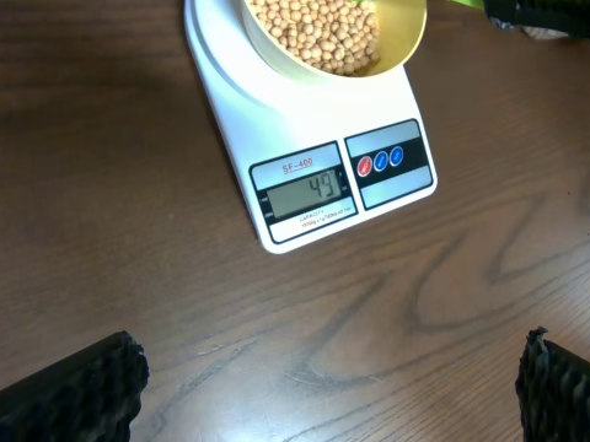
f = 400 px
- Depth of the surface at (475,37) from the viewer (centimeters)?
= 36.8
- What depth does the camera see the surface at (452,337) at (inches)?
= 12.7
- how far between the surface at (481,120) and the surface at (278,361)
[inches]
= 11.0
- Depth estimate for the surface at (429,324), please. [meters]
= 0.318
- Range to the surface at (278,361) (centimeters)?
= 28.0
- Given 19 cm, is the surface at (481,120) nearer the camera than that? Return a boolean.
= False
